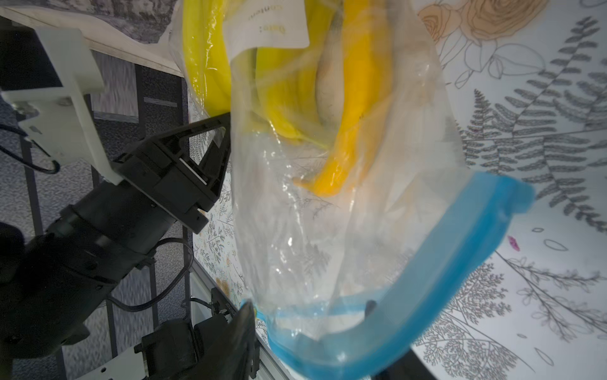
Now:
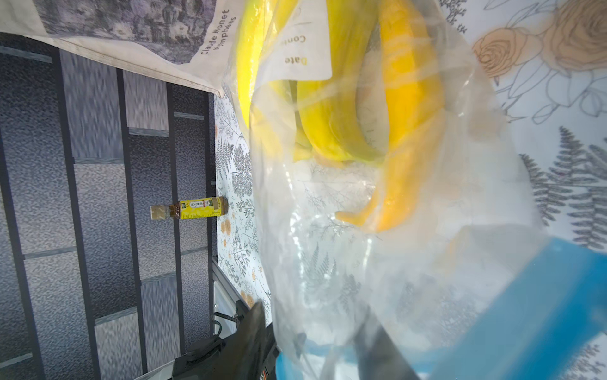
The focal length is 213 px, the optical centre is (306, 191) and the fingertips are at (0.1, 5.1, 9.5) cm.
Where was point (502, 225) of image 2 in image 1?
[442, 169]
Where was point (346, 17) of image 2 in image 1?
out of view
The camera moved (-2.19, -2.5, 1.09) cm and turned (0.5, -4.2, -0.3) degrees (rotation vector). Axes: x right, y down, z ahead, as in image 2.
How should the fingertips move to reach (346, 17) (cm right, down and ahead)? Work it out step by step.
Match in image 1: out of view, so can't triangulate
Depth by eye ≈ 14.6 cm
Right of the camera ≈ 2.7 cm
Down from the camera ≈ -11.1 cm
From the fingertips = (right, down, depth) - fingertips = (2.7, -11.1, 14.6) - (0.1, 5.1, 9.5) = (2.6, -16.2, 5.1) cm
Between the fingers? no
